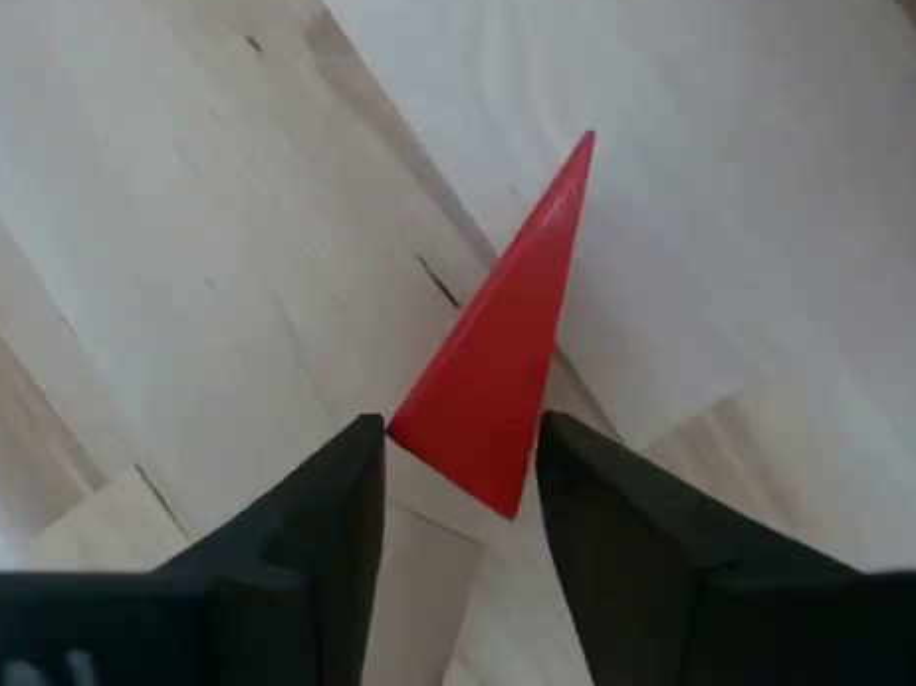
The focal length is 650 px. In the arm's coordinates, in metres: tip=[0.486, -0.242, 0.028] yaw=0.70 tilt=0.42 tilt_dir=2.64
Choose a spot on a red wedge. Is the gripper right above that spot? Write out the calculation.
Red wedge: pixel (498, 345)
Where the gripper would land: (466, 441)
Offset right in the image ≈ 0.006 m
Offset up in the image ≈ 0.016 m
Image right, in the arm's axes = (cos(yaw), sin(yaw)) = (cos(0.70), sin(0.70)) = (0.765, 0.644)
Image up, in the arm's axes = (-sin(yaw), cos(yaw)) = (-0.644, 0.765)
Move = offset right · image right + offset up · image up = 0.006 · (0.765, 0.644) + 0.016 · (-0.644, 0.765) = (-0.006, 0.016) m
Goal = tip + move = (0.486, -0.242) + (-0.006, 0.016) = (0.480, -0.226) m
Length of the move = √((-0.006)² + 0.016²) = 0.017 m
Lined up (within 0.02 m)? 0.017 < 0.02, so yes
